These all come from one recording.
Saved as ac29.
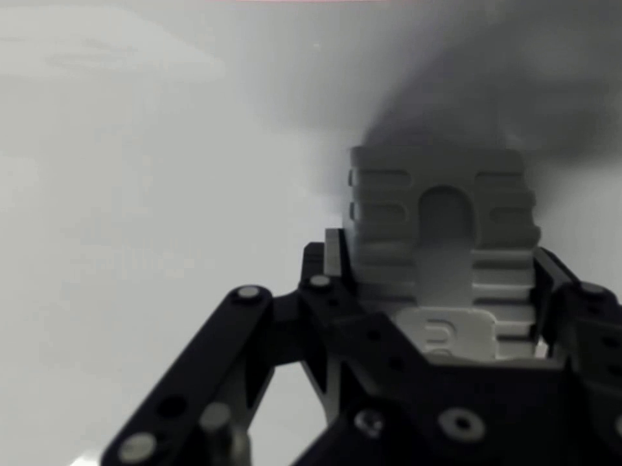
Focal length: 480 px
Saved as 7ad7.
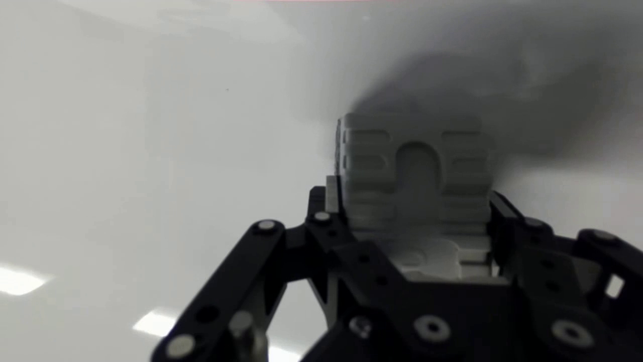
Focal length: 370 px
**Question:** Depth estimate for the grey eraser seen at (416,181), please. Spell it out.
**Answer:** fourteen centimetres

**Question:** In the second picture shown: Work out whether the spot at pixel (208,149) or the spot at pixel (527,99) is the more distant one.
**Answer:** the spot at pixel (208,149)

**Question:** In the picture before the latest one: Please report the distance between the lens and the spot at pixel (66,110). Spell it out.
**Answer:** twenty centimetres

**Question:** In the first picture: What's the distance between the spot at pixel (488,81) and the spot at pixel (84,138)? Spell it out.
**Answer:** seventeen centimetres

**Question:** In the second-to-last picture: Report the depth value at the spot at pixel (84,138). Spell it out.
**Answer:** twenty centimetres

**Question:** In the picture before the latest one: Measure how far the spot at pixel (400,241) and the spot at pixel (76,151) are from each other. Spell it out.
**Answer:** fifteen centimetres

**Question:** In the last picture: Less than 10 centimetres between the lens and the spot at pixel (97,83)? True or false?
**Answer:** false

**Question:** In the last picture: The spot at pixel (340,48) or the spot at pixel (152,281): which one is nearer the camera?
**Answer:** the spot at pixel (340,48)

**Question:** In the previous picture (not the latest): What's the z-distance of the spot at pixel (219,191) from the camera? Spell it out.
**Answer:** twenty-one centimetres

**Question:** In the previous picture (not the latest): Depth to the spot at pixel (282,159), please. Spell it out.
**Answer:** twenty centimetres

